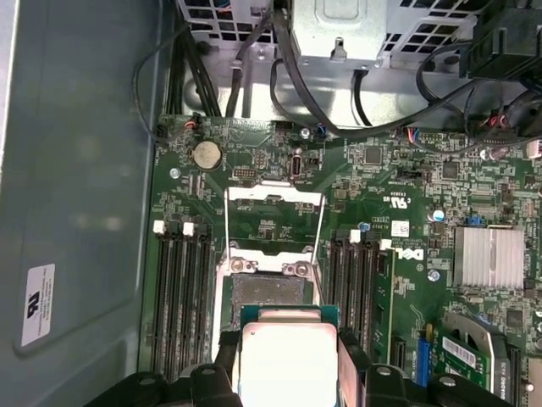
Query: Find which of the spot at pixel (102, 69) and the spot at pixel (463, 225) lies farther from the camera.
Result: spot at pixel (463, 225)
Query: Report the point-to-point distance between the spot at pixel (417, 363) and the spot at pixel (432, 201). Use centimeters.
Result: 11.8
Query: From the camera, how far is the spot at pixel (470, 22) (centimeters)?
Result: 21.7
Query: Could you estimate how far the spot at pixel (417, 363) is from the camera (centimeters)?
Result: 24.1
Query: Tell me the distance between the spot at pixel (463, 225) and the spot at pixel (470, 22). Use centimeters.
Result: 13.7
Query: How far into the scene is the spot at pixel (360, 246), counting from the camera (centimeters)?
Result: 23.8
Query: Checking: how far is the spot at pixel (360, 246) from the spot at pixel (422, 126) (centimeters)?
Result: 11.0
